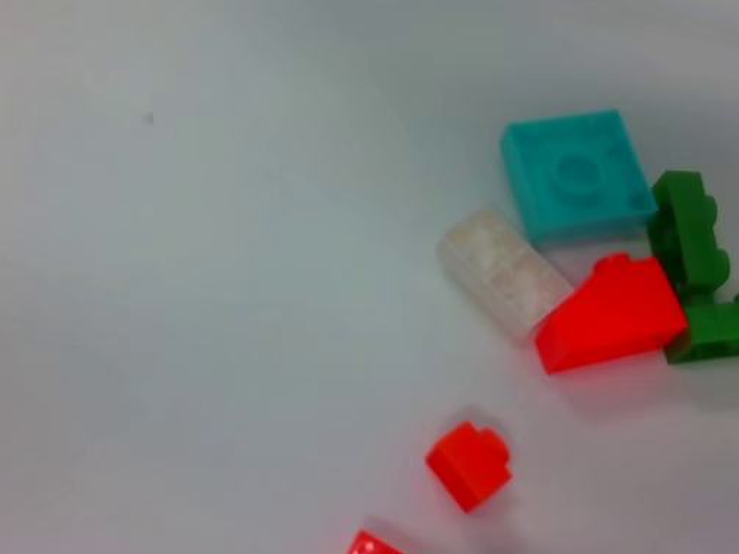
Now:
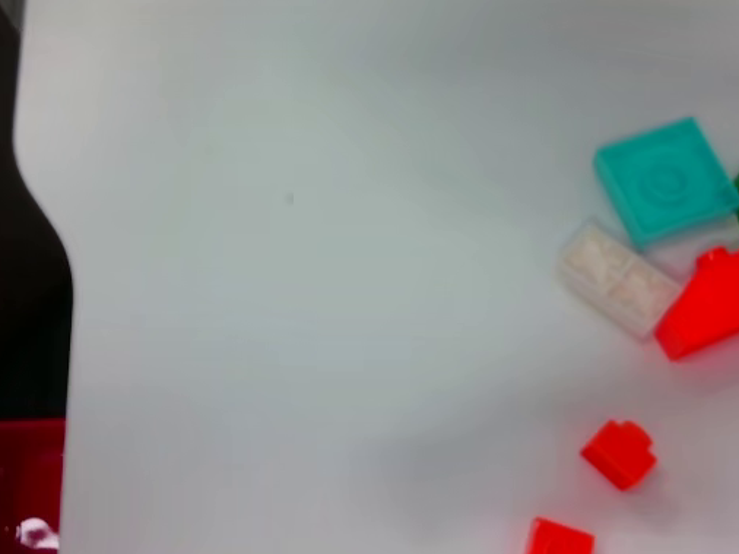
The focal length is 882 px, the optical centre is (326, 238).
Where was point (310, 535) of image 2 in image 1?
[81, 509]
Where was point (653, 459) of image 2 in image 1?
[508, 476]
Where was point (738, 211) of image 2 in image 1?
[649, 223]
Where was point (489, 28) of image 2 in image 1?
out of view
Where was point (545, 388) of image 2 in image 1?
[401, 380]
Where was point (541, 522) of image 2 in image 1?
[364, 538]
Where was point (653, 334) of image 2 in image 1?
[533, 337]
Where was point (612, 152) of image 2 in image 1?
[523, 133]
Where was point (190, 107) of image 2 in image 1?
[60, 1]
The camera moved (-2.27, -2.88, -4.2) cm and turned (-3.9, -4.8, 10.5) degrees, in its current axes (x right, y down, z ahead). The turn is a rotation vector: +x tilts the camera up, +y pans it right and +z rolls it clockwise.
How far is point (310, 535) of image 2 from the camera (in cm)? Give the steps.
In image 1: (81, 509)
Lens distortion: small
Without the rotation = (81, 509) rotated by (3.9, 4.8, -10.5) degrees = (208, 473)
Parallax in x = 208 - 310 = -102 px
Pixels from centre = 208 - 326 = -118 px
Depth = (focal length * move right - pixels from centre * move ahead) / parallax = (882 * (-2.27) - (-118) * (-4.2)) / (-102) = (-2002.14 - 495.6) / (-102) = -2497.74 / (-102) = 24.5 cm
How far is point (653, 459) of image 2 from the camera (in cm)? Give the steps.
In image 1: (508, 476)
Lens distortion: small
Without the rotation = (508, 476) rotated by (3.9, 4.8, -10.5) degrees = (618, 374)
Parallax in y = 374 - 459 = -85 px
Pixels from centre = 374 - 238 = 136 px
Depth = (focal length * move down - pixels from centre * move ahead) / parallax = (882 * (-2.88) - 136 * (-4.2)) / (-85) = (-2540.16 - (-571.2)) / (-85) = -1968.96 / (-85) = 23.2 cm
